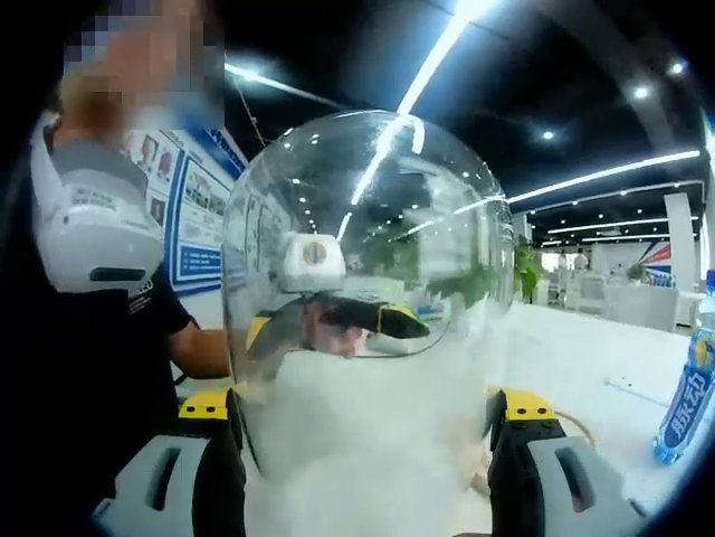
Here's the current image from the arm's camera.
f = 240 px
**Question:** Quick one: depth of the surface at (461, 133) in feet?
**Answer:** That's 8.6ft.

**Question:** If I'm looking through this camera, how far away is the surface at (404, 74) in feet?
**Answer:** Somewhere near 5.6ft.

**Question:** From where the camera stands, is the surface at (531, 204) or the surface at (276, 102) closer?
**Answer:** The surface at (276, 102) is in front.

